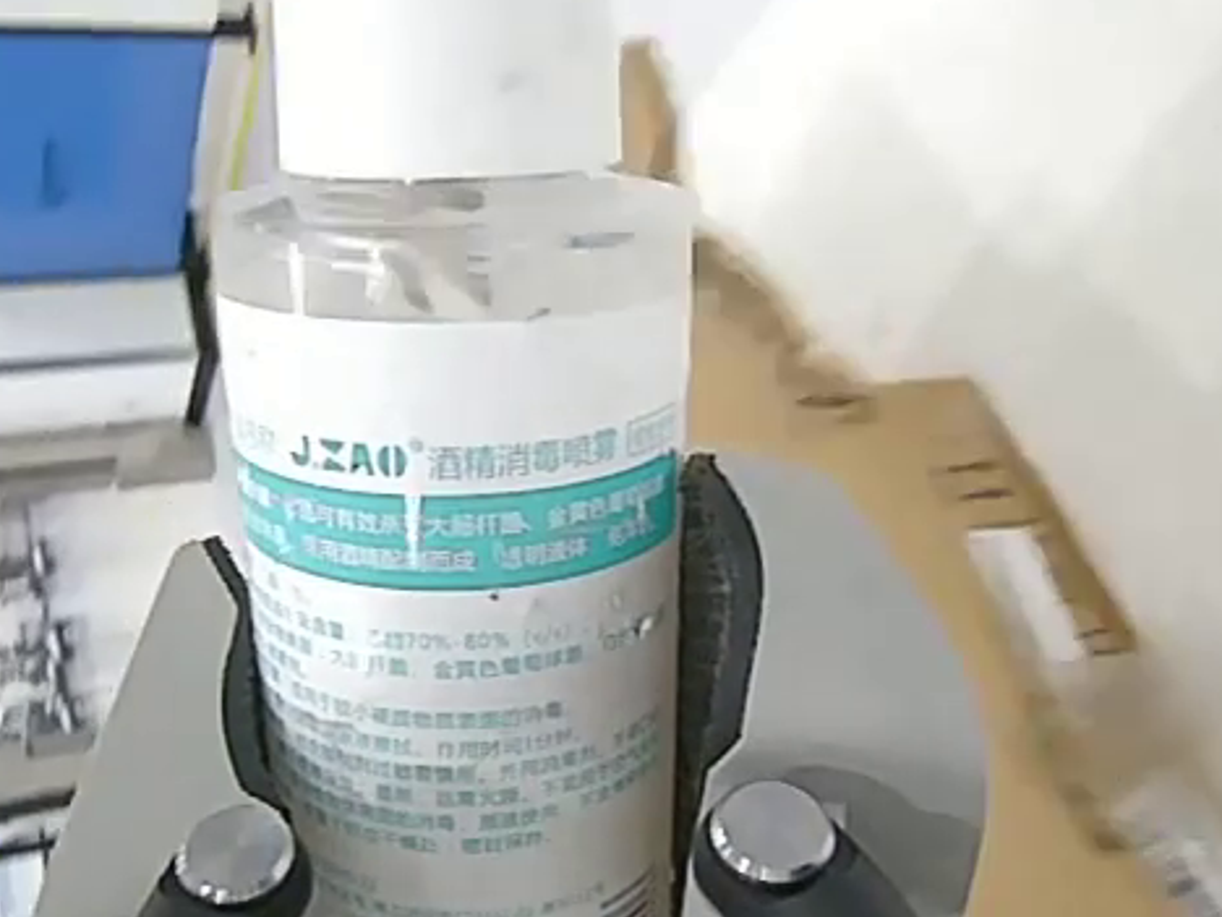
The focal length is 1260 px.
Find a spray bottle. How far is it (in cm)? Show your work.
Position in the image: (450, 304)
Endpoints: (219, 344), (684, 358)
Size in the image = sqrt((684 - 219)^2 + (358 - 344)^2) = 465 px
True size: about 3.6 cm
Depth = focal length * true size / size in the image = 1260 * 3.6 / 465 = 9.8 cm
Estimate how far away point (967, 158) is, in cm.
39.0
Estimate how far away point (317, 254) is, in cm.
9.0
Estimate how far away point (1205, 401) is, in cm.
32.0
